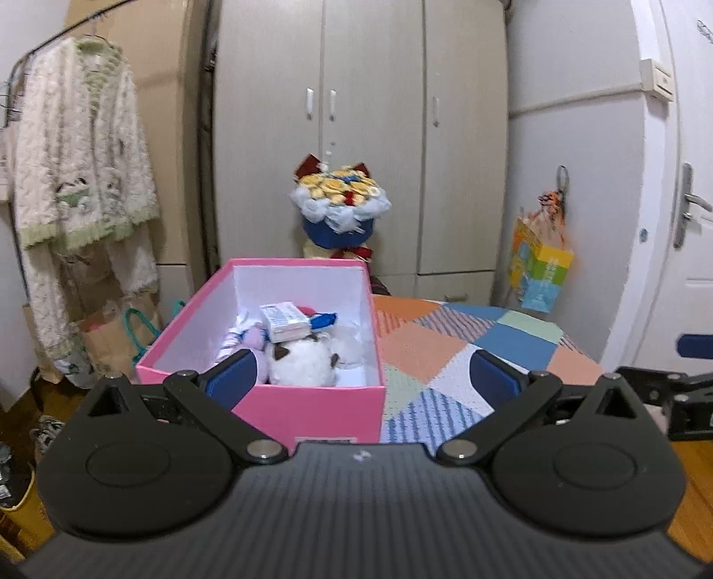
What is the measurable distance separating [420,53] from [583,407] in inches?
46.83

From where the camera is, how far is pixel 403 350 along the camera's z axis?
46.6 cm

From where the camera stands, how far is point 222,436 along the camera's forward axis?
62 millimetres

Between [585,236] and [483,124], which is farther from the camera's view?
[483,124]

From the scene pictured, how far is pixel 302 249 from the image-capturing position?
3.623 feet

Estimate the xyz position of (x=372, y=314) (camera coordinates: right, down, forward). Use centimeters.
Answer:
(1.3, 3.9, 33.6)

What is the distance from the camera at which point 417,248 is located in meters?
1.179

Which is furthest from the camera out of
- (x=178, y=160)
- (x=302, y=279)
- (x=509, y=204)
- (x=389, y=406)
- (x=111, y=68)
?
(x=509, y=204)

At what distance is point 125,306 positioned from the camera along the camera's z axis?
0.937 metres

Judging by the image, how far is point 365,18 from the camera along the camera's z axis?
870 millimetres

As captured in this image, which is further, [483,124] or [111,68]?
[483,124]

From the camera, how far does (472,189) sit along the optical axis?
1.140m

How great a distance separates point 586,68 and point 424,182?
676 mm

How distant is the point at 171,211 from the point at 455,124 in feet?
3.511

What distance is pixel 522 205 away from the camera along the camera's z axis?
1.091 m

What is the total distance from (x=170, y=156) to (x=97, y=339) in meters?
0.684

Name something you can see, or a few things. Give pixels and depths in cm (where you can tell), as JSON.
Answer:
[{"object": "white plush toy", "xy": [303, 365], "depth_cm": 32.6}, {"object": "white tissue pack", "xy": [285, 322], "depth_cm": 32.6}, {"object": "pink box", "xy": [312, 408], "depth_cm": 22.5}, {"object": "knitted cardigan", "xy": [76, 187]}, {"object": "patchwork-covered table", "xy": [450, 348], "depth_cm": 46.7}, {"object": "white door", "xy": [695, 223]}]

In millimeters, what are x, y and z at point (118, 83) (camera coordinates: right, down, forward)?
(-787, -624, 732)
